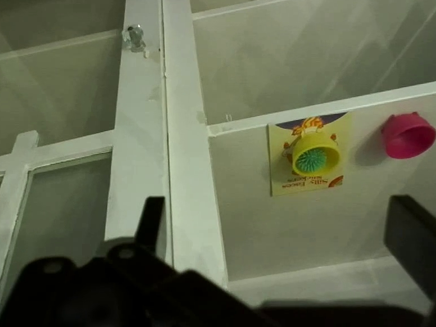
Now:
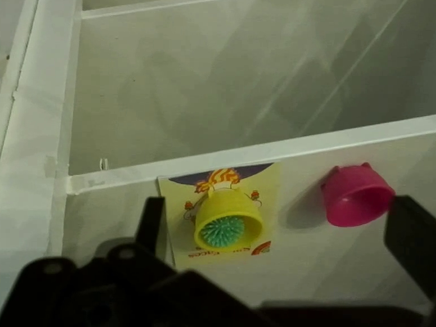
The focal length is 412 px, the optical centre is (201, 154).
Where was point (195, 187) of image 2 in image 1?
[292, 131]
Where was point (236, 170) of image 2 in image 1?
[321, 118]
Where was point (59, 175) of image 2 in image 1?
[205, 123]
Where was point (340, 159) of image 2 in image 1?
[396, 109]
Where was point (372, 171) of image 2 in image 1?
[420, 118]
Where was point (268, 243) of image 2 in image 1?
[342, 177]
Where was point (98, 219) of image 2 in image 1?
[225, 155]
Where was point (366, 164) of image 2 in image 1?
[415, 113]
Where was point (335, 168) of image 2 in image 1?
[391, 116]
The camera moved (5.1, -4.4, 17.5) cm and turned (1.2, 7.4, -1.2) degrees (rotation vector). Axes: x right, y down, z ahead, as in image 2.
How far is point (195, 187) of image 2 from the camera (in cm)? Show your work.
In image 1: (292, 131)
Lens distortion: small
Without the rotation = (292, 131) rotated by (-1.2, -7.4, 1.2) degrees = (238, 141)
Shift in y = 141 - 187 = -46 px
Pixels from centre = 141 - 154 = -13 px
Depth = (focal length * move down - pixels from centre * move ahead) / shift = (412 * (-4.4) - (-13) * 17.5) / (-46) = (-1812.8 - (-227.5)) / (-46) = -1585.3 / (-46) = 34.5 cm
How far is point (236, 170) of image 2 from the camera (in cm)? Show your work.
In image 1: (321, 118)
Lens distortion: small
Without the rotation = (321, 118) rotated by (-1.2, -7.4, 1.2) degrees = (266, 129)
Shift in y = 129 - 170 = -41 px
Pixels from centre = 129 - 154 = -25 px
Depth = (focal length * move down - pixels from centre * move ahead) / shift = (412 * (-4.4) - (-25) * 17.5) / (-41) = (-1812.8 - (-437.5)) / (-41) = -1375.3 / (-41) = 33.5 cm
